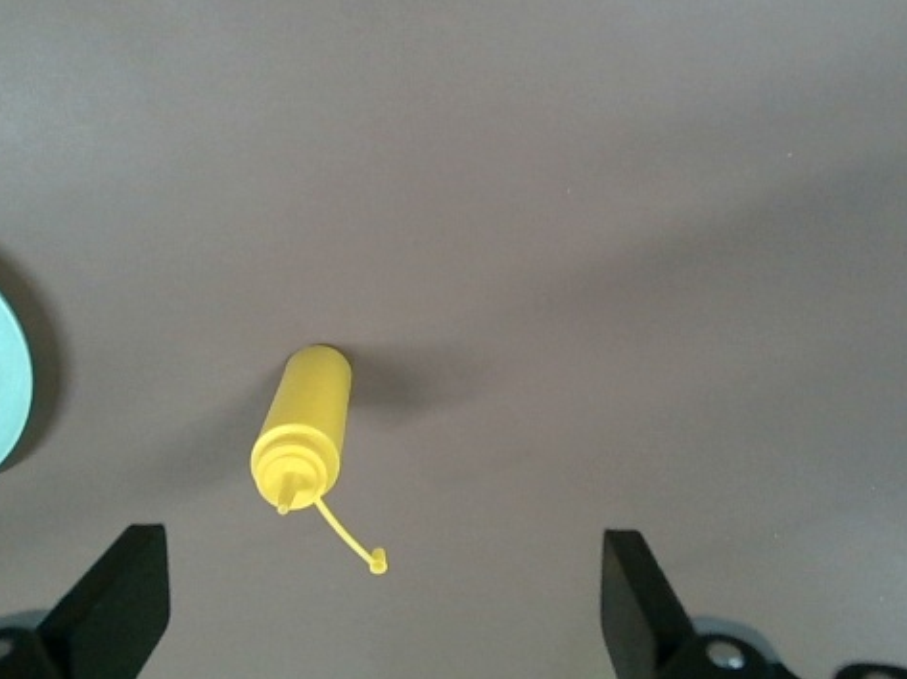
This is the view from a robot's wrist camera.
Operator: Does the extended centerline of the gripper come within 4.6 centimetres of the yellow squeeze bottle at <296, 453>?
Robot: no
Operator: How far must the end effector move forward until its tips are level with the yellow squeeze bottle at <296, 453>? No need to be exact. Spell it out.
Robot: twenty-two centimetres
